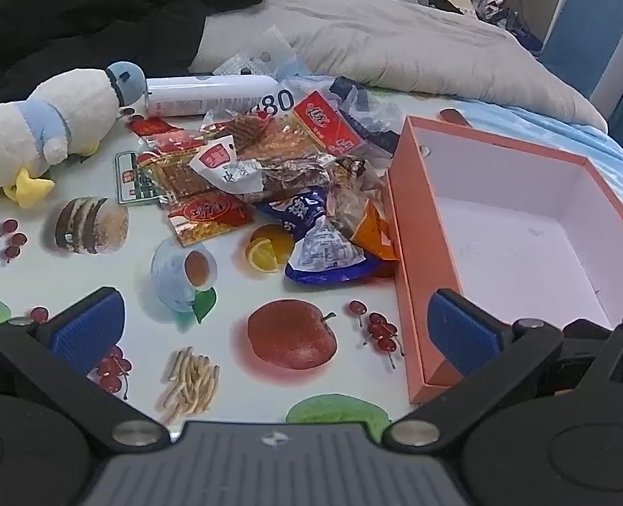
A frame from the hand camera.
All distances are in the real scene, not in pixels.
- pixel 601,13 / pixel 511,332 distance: 1983 millimeters
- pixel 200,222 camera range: 517 millimeters
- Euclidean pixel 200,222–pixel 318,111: 236 millimeters
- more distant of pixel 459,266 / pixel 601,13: Pixel 601,13
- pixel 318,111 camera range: 627 millimeters
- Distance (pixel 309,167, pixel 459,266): 218 millimeters
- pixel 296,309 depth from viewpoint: 467 millimeters
